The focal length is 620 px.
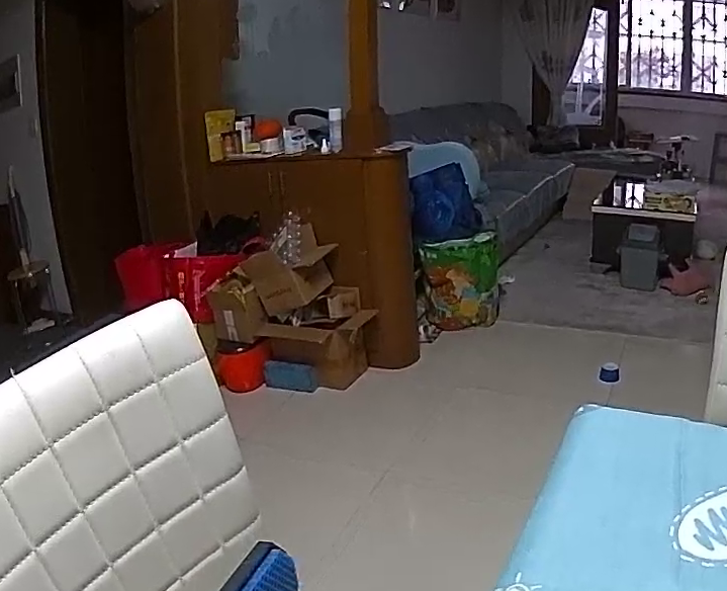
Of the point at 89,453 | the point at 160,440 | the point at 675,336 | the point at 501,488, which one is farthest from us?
the point at 675,336

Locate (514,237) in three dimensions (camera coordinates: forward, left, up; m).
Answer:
(3.664, -0.896, 0.357)

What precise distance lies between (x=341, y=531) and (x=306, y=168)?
54.19 inches

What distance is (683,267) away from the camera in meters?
3.083

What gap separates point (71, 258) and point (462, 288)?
2333 millimetres

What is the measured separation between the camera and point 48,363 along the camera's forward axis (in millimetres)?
519

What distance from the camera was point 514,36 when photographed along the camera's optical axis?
552.5 cm

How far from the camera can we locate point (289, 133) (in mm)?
2519

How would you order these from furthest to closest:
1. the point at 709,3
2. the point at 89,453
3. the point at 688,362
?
the point at 709,3
the point at 688,362
the point at 89,453

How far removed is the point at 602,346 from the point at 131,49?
8.258 ft

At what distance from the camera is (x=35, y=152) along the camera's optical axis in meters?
3.273

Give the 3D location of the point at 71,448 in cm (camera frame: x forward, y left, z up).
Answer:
(50.7, 27.2, -12.4)

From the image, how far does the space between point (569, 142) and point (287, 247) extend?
3.900m

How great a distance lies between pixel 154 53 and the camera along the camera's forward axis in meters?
2.492

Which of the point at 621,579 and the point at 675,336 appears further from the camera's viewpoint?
the point at 675,336

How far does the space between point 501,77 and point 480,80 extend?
0.505m

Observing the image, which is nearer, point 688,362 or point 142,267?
point 688,362

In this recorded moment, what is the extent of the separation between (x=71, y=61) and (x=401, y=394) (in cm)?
267.0

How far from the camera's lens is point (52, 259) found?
3.481 metres

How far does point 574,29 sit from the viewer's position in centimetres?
524.9

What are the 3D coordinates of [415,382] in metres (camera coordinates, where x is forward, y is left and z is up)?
(2.407, -0.199, -0.336)

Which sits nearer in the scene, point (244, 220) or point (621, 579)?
point (621, 579)

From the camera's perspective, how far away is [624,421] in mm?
658
